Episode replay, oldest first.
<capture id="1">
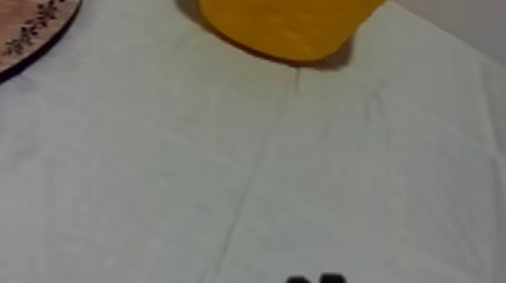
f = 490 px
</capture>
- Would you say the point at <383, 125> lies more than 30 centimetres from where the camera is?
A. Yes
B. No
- A
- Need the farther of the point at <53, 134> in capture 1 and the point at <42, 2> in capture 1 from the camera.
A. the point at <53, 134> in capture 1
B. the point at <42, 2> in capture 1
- B
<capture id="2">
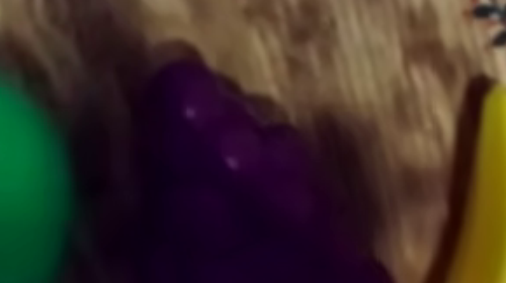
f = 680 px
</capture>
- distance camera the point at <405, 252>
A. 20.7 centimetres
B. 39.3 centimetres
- A
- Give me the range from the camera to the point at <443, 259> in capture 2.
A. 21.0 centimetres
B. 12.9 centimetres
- A
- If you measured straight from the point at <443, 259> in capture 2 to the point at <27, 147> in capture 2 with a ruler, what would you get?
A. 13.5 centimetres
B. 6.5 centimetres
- A
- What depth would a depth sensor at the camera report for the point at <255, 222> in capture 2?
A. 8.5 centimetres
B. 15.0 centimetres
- B
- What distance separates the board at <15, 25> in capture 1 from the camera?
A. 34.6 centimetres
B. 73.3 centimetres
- A
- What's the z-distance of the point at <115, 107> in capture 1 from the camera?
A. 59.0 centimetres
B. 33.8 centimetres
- B
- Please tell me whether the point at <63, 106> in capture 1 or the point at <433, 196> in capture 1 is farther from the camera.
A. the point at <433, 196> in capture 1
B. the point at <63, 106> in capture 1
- A
